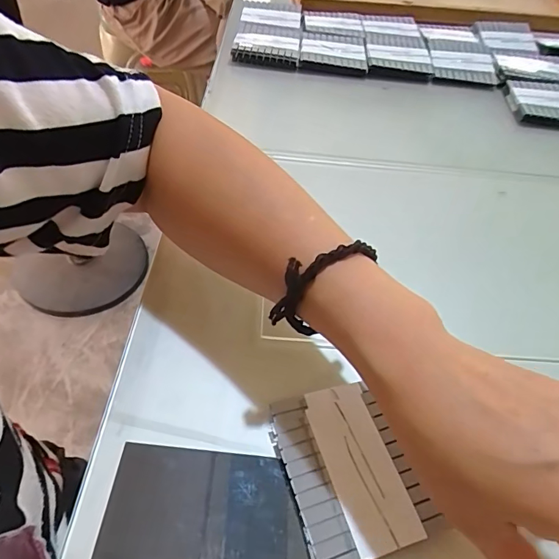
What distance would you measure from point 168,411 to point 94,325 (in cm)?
102.9

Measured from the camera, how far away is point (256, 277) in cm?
24.6

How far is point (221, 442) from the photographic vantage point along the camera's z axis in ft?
0.81

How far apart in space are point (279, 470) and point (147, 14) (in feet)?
4.10

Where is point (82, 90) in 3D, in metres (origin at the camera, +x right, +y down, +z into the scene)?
(-0.096, -0.093, 0.215)

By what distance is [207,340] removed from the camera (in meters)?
0.30

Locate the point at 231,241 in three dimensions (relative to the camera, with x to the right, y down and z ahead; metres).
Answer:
(-0.026, -0.020, 0.239)

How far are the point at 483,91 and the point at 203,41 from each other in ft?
2.81

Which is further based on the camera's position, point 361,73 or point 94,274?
point 94,274

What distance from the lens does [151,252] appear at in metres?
1.39

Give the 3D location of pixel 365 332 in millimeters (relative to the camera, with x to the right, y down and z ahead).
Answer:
(38, 24, 195)

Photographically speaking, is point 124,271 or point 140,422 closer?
point 140,422

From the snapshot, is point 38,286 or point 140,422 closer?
point 140,422

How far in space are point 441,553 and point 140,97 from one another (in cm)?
28.4

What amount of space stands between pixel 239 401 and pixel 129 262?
3.715ft

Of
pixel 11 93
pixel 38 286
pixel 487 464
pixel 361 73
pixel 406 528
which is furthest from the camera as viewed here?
pixel 38 286

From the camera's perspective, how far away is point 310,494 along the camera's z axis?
227 millimetres

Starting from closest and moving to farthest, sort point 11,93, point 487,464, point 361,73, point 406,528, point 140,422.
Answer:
1. point 487,464
2. point 11,93
3. point 406,528
4. point 140,422
5. point 361,73

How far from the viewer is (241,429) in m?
0.25

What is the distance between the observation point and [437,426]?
17.5cm

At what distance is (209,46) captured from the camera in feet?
3.85

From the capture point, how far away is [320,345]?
29.1 centimetres
